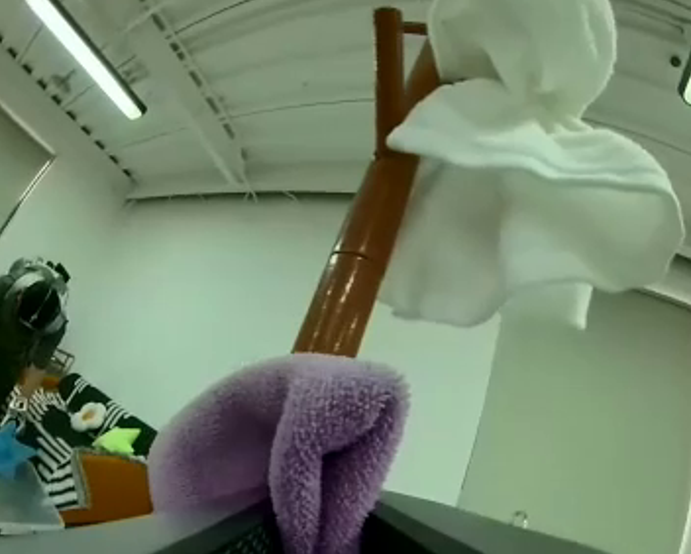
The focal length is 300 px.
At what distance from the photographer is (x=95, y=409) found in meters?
1.63

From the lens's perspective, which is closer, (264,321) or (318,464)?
(318,464)

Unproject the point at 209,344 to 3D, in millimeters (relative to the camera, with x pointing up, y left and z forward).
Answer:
(-438, 935, 1863)

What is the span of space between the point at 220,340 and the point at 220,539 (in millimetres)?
2017

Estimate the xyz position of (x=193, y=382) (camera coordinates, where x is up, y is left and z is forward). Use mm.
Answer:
(-668, 1017, 1732)

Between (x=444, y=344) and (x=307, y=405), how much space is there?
1585 mm

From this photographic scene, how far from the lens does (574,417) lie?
1.18 m

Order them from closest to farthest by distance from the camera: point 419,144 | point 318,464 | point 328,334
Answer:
point 318,464 < point 328,334 < point 419,144

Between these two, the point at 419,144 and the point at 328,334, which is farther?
the point at 419,144

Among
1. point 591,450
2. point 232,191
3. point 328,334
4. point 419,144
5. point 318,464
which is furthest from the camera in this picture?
point 232,191

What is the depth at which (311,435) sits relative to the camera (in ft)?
0.22

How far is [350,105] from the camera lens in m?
1.82

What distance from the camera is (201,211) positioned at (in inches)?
107.31

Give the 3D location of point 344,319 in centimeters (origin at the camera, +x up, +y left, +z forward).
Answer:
(-2.0, 0.0, 14.3)

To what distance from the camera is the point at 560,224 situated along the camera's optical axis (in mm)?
131

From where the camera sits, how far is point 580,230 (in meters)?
0.13

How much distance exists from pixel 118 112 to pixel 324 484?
3.40m

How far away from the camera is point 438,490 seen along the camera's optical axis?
3.677 feet

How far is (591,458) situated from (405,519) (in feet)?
5.70

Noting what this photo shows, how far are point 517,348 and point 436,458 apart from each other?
720 millimetres

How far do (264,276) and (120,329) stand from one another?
1.45 m

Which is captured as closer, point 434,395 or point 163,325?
point 434,395

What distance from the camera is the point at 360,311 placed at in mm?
147
